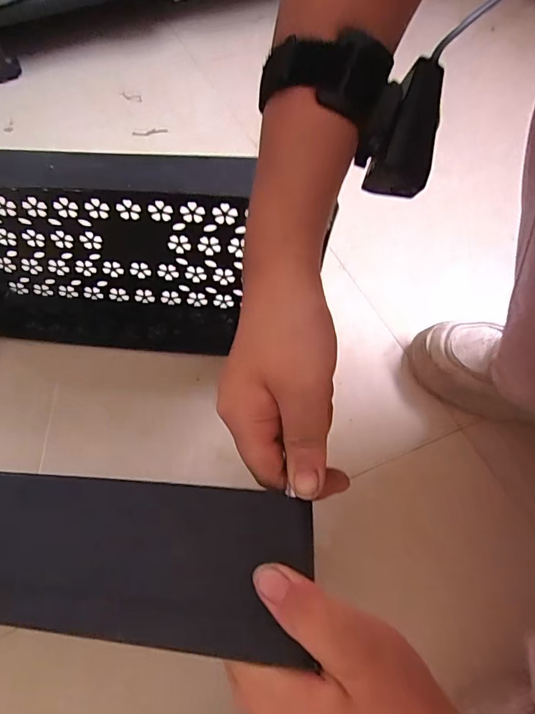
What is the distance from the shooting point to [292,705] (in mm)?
190

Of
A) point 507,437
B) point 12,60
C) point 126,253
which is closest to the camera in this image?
point 126,253

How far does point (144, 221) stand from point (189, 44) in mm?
623

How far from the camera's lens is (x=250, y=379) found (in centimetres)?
21.8

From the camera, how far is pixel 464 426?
543 millimetres

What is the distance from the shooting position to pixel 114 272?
52.0 cm

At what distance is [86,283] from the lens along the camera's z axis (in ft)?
1.751

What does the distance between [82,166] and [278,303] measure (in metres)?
0.282

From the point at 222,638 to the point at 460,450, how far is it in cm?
40.6

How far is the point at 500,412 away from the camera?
1.828 ft

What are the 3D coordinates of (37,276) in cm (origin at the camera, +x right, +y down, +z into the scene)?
(-29.1, -10.3, 52.1)

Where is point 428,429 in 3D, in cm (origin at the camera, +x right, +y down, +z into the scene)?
(17.1, 7.5, 53.6)

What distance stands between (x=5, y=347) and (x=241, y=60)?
0.764 metres

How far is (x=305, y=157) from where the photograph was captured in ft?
0.704

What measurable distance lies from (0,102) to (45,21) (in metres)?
0.180

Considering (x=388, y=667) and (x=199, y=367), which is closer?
(x=388, y=667)

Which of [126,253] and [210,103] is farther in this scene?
[210,103]

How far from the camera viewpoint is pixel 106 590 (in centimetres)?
20.5

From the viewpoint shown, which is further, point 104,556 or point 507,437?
point 507,437

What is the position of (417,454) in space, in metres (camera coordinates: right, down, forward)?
(0.158, 0.102, 0.530)

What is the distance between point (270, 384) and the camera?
0.216 meters

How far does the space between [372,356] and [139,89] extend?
2.338 feet

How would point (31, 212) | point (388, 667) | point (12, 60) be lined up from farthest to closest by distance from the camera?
point (12, 60), point (31, 212), point (388, 667)
